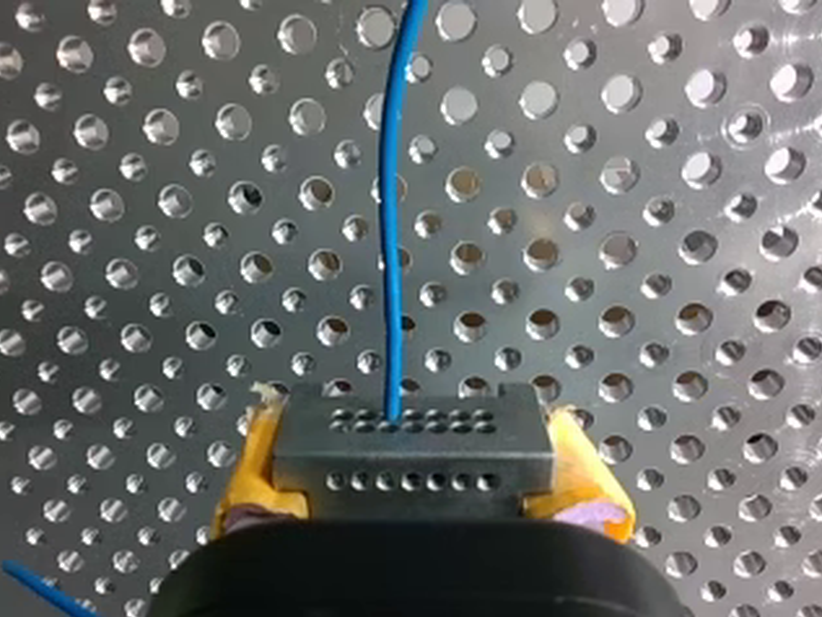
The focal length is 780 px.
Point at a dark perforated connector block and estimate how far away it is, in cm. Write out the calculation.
Pixel: (452, 462)
Opposite edges: (275, 453), (550, 450)
Span in the image = √((550 − 275)² + (453 − 450)²) = 275 px
Real span ≈ 4.0 cm
Distance from the camera = focal length × real span / span in the image = 780 × 4.0 / 275 = 11.3 cm
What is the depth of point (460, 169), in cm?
20.6
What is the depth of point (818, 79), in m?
0.189
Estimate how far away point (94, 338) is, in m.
0.235
